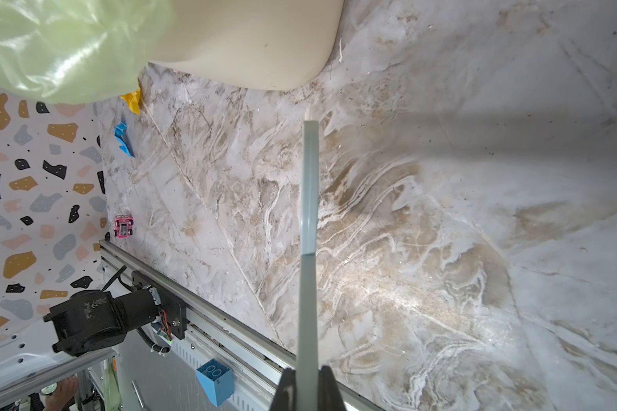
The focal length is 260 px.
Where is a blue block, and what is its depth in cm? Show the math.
Pixel: (215, 375)
Edges: (207, 361), (227, 398)
Apparent span = sqrt((227 - 207)^2 + (398 - 361)^2) = 42 px
True span ≈ 6.2 cm
Depth = focal length * true span / apparent span = 260 * 6.2 / 42 = 38.4 cm
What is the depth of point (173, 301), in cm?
46.8
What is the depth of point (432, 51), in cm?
19.2
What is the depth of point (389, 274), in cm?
23.5
